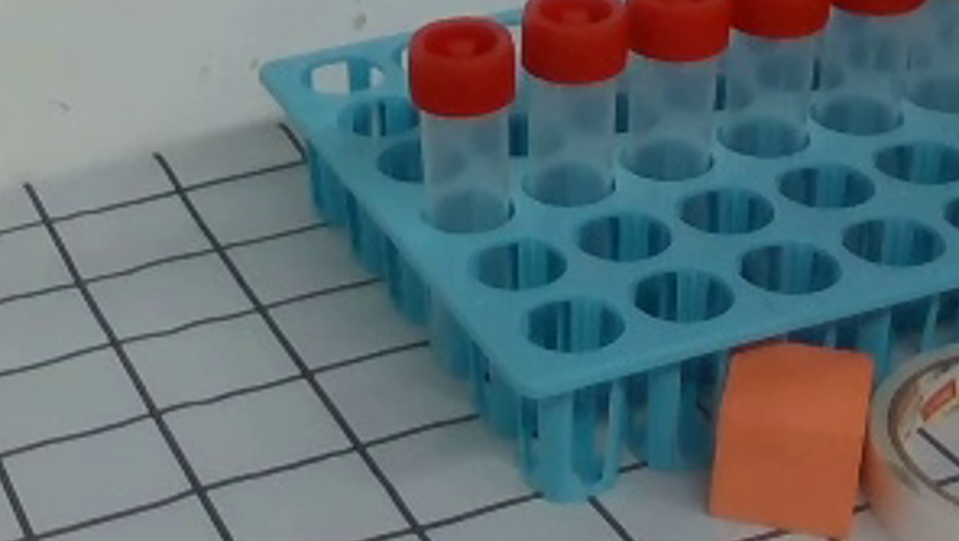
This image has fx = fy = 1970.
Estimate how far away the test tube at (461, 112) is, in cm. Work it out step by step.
Physical span ≈ 5.7 cm
Endpoints: (461, 21), (461, 231)
Span in pixels = 231 − 21 = 210 px
Depth = focal length × physical span ÷ span in pixels = 1970 × 5.7 ÷ 210 = 53.5 cm
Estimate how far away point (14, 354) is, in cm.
57.6
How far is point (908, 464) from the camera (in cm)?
50.1
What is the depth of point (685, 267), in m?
0.517
